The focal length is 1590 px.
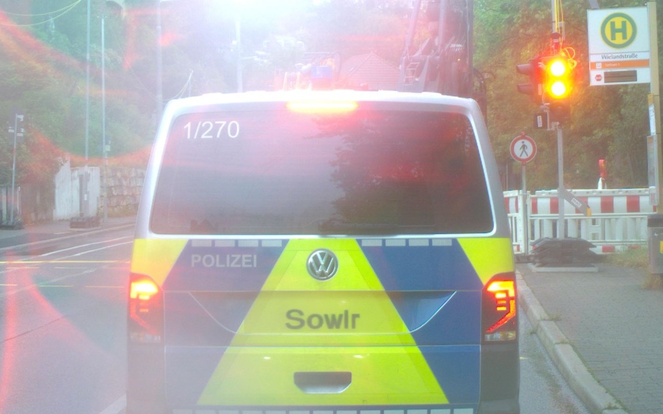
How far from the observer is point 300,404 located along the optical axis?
696cm

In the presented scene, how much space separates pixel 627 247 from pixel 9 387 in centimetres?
1407

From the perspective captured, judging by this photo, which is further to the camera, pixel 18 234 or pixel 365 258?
pixel 18 234

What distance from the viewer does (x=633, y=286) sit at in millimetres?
19540

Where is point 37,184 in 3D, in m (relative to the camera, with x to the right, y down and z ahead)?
(-7.90, -0.60, 42.86)

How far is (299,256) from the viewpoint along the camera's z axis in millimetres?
6992

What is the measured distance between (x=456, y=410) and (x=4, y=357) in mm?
7499

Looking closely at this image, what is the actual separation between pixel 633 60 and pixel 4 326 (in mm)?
8118

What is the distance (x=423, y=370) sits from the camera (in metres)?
7.00

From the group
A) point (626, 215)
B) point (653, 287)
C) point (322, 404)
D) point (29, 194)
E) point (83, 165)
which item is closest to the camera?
point (322, 404)

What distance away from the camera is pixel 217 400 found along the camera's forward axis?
7020mm

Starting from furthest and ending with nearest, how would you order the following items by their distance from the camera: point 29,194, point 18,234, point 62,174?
point 62,174, point 29,194, point 18,234

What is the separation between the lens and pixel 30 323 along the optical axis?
1631cm

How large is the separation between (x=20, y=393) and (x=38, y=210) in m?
32.0

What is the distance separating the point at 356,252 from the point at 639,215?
1748 cm

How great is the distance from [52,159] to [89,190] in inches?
222

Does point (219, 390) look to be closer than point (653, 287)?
Yes

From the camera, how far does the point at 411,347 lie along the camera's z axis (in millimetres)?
6982

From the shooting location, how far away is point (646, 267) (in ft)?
75.1

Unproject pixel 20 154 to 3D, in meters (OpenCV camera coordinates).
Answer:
(-8.29, -1.40, 42.43)

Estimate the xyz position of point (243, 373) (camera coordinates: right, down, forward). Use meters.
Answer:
(-0.39, 0.73, 7.02)

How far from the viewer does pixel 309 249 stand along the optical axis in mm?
6991

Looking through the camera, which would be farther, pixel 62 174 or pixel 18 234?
pixel 62 174
